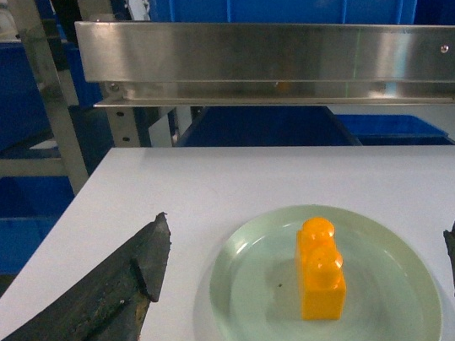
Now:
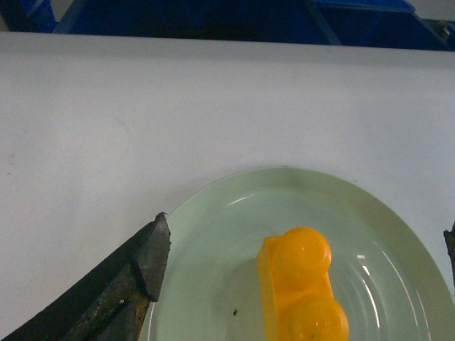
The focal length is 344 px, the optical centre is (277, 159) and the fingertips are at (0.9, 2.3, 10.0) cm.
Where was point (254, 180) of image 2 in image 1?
[293, 213]
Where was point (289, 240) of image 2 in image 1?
[308, 222]
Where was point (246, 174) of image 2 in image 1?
[287, 209]
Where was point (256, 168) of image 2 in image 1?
[294, 205]
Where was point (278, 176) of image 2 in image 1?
[310, 211]
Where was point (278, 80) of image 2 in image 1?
[313, 165]
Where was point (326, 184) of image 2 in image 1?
[342, 216]
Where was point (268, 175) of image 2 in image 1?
[303, 210]
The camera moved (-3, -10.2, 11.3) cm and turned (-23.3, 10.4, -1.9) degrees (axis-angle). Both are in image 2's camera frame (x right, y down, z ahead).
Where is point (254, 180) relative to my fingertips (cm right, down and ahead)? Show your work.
In image 1: (293, 213)
Lens distortion: small
Corrected for the turn = (293, 213) rotated by (23.3, -10.4, 1.9) degrees = (230, 70)
Parallax in y = 70 - 180 = -110 px
Pixels from centre = 70 - 159 = -89 px
Depth = (focal length * move down - pixels from centre * move ahead) / parallax = (344 * (-10.2) - (-89) * 11.3) / (-110) = (-3508.8 - (-1005.7)) / (-110) = -2503.1 / (-110) = 22.8 cm
Right of the camera = (x - centre x) * depth / focal length = (254 - 277) * 22.8 / 344 = -1.5 cm
Down from the camera = (y - centre y) * depth / focal length = (180 - 159) * 22.8 / 344 = 1.4 cm
From the fingertips = (right, down, depth) - fingertips = (-1.5, 1.4, 22.8) - (0.9, 2.3, 10.0) = (-2.4, -0.9, 12.8) cm
Between the fingers? no
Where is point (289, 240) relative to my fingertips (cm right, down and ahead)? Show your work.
In image 1: (308, 222)
Lens distortion: small
Corrected for the turn = (308, 222) rotated by (23.3, -10.4, 1.9) degrees = (245, 80)
Parallax in y = 80 - 240 = -160 px
Pixels from centre = 80 - 159 = -79 px
Depth = (focal length * move down - pixels from centre * move ahead) / parallax = (344 * (-10.2) - (-79) * 11.3) / (-160) = (-3508.8 - (-892.7)) / (-160) = -2616.1 / (-160) = 16.4 cm
Right of the camera = (x - centre x) * depth / focal length = (289 - 277) * 16.4 / 344 = 0.6 cm
Down from the camera = (y - centre y) * depth / focal length = (240 - 159) * 16.4 / 344 = 3.9 cm
From the fingertips = (right, down, depth) - fingertips = (0.6, 3.9, 16.4) - (0.9, 2.3, 10.0) = (-0.3, 1.6, 6.4) cm
Between the fingers? no
